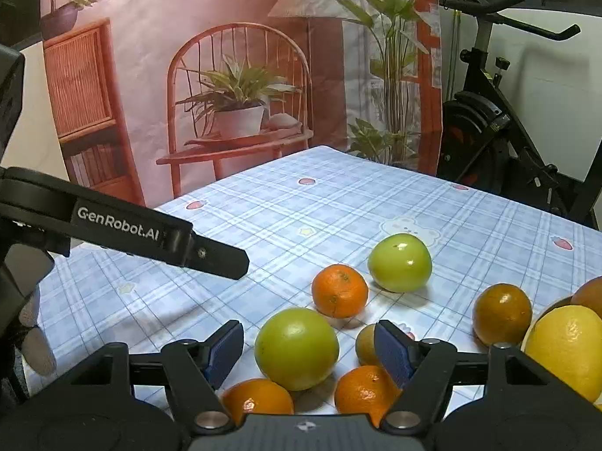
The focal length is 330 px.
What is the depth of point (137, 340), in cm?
21.5
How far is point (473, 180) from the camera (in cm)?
110.1
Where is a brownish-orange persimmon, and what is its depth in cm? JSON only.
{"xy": [502, 313], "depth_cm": 17.1}
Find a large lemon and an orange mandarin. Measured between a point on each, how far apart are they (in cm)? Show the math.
Large lemon: pixel (568, 351), depth ≈ 11.7 cm
Orange mandarin: pixel (340, 290), depth ≈ 21.1 cm
Difference in the image plane ≈ 11.1 cm
Depth difference = 21.1 - 11.7 = 9.4 cm
Total distance = √(difference in the image plane² + depth difference²) = √(11.1² + 9.4²) = 14.5 cm
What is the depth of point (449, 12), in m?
1.122
